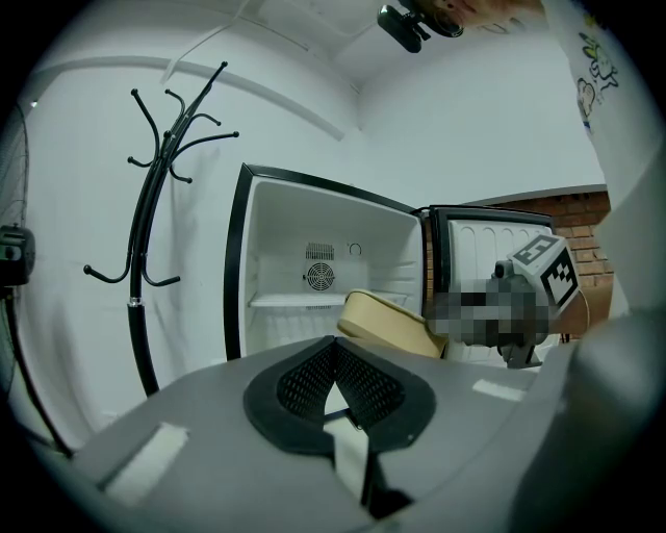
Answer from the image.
**Question:** Estimate the extra distance from the camera to the surface at [331, 289] compared with the surface at [431, 322].
A. 11.6 inches
B. 20.8 inches
C. 6.5 inches
**Answer:** A

**Question:** Tell me how far it is between the container at [380, 322] and the surface at [251, 205].
A. 5.9 inches
B. 2.3 inches
C. 3.7 inches
D. 9.5 inches
**Answer:** D

**Question:** How far is the surface at [475, 206] located from the surface at [272, 137]?
A. 14.8 inches
B. 37.5 inches
C. 23.6 inches
D. 9.3 inches
**Answer:** B

**Question:** Looking at this photo, what's the depth of the surface at [251, 205]?
A. 8.1 inches
B. 1.9 inches
C. 4.0 inches
D. 16.7 inches
**Answer:** A

**Question:** What is the depth value of the container at [380, 322]?
A. 4.6 inches
B. 7.3 inches
C. 18.2 inches
D. 11.5 inches
**Answer:** B

**Question:** How far off is the surface at [256, 278] from the surface at [424, 203]?
A. 34.7 inches
B. 22.3 inches
C. 14.3 inches
D. 54.1 inches
**Answer:** A

